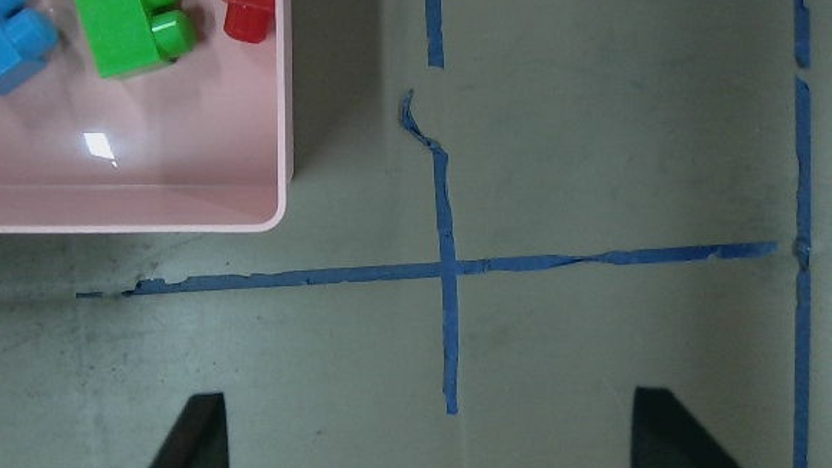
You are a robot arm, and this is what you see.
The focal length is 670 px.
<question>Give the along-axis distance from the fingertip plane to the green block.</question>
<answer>Around 24.9 cm</answer>
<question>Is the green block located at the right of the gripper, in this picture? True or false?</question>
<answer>False</answer>
